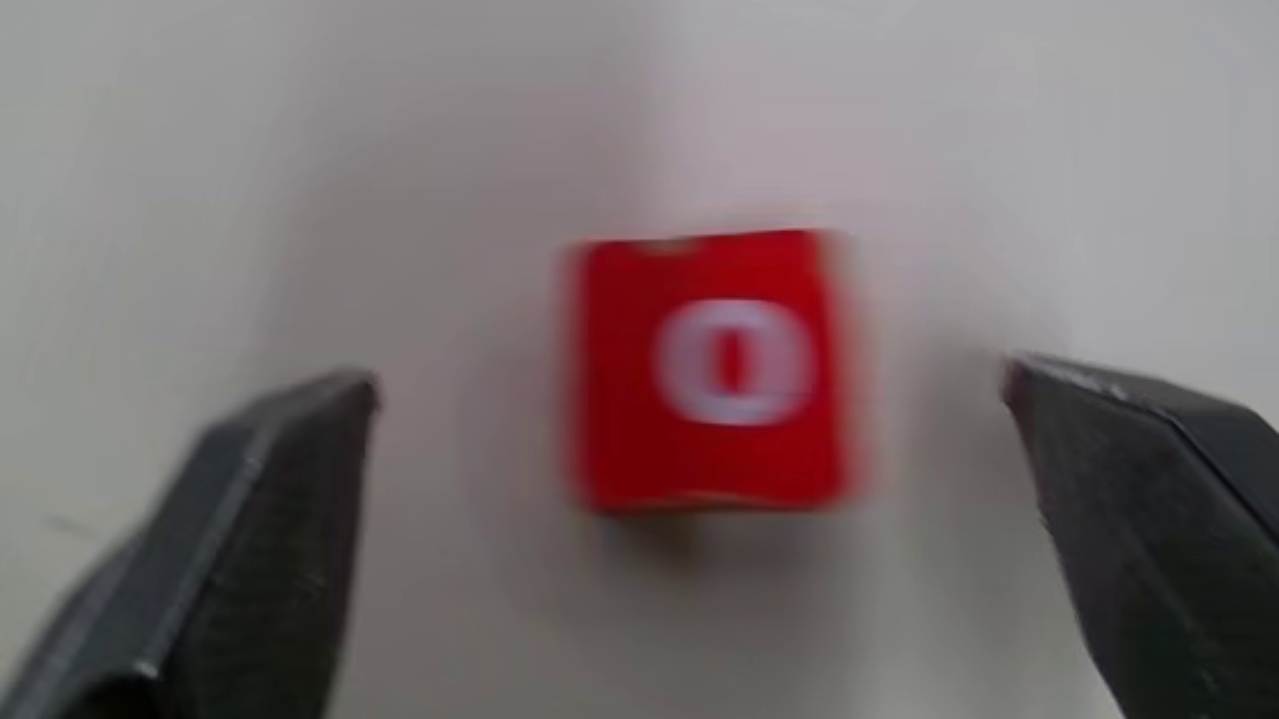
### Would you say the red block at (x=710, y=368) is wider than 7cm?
No

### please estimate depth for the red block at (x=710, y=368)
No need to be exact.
Measured from the camera, the red block at (x=710, y=368) is 4in away.

